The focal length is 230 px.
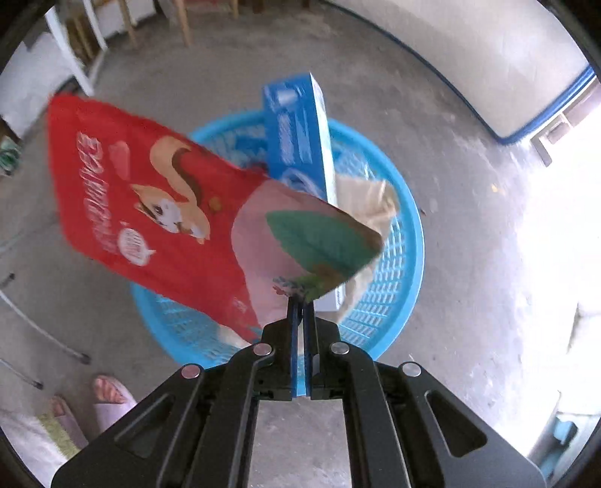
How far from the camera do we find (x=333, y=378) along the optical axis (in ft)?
0.22

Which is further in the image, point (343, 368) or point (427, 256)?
point (427, 256)

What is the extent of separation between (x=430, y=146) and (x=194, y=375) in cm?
61.1

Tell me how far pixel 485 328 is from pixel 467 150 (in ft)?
1.58

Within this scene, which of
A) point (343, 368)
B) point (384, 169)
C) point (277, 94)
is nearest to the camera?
point (343, 368)

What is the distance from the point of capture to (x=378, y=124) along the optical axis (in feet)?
1.50

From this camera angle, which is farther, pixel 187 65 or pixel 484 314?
pixel 187 65

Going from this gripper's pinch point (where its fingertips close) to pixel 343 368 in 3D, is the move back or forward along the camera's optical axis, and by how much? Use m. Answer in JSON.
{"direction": "back", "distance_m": 0.061}

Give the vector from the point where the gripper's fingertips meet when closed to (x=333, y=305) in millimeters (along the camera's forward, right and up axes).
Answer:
(20, 23, -2)

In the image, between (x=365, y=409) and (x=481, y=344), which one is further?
(x=481, y=344)

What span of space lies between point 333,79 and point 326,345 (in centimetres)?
64.1

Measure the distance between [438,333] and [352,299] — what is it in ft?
1.01

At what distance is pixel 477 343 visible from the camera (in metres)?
0.35

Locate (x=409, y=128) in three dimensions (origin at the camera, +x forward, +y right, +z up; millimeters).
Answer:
(467, 278, 298)

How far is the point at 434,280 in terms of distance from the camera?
374 mm

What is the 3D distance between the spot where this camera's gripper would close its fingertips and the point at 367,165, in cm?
12.7

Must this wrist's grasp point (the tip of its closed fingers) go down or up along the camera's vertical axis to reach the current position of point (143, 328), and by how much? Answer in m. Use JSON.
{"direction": "down", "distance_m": 0.100}

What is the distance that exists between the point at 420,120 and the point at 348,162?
502mm

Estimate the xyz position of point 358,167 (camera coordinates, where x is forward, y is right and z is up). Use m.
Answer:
(0.175, 0.050, 0.065)

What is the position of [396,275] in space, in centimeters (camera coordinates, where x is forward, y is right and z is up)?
(17.0, 7.8, -2.2)

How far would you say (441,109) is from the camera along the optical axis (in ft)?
1.70

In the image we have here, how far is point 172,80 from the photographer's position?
45.7 cm

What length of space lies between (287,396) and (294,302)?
5.2 cm

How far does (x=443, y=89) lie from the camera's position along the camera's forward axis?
563 millimetres

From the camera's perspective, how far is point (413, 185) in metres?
0.42

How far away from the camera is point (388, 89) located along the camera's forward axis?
0.51m

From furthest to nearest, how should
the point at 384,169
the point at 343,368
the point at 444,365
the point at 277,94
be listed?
the point at 444,365, the point at 384,169, the point at 277,94, the point at 343,368
